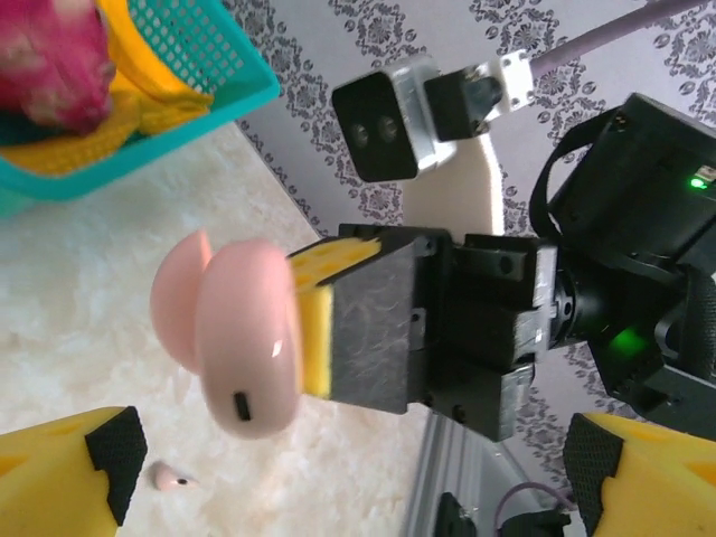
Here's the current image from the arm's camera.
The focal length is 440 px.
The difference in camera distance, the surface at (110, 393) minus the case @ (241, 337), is 20.3 cm.
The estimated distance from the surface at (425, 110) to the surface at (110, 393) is 27.4 cm.
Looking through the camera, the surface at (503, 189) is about 58.9 cm away.
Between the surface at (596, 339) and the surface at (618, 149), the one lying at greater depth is the surface at (596, 339).
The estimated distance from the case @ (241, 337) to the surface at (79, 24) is 31.1 cm.
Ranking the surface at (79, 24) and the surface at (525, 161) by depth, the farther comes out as the surface at (525, 161).
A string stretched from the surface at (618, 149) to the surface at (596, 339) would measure 10.1 cm.
